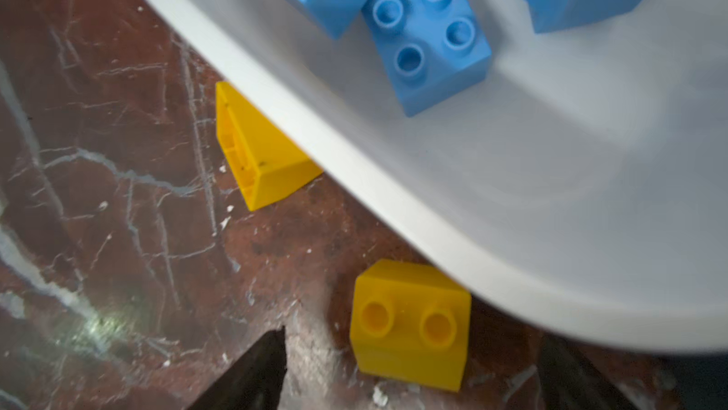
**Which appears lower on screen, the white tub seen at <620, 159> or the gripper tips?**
the gripper tips

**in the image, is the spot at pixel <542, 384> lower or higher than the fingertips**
lower

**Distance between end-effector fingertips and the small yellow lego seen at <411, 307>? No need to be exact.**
0.02 m

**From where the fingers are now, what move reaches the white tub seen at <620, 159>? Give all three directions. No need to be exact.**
right by 0.07 m, then up by 0.05 m, then forward by 0.03 m

